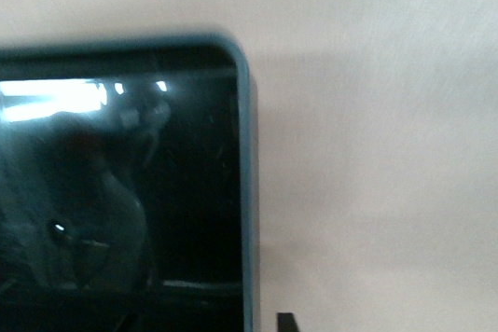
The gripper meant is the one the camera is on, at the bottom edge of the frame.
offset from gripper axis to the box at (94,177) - left 3 inches, up 2 inches
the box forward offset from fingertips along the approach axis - 4 inches
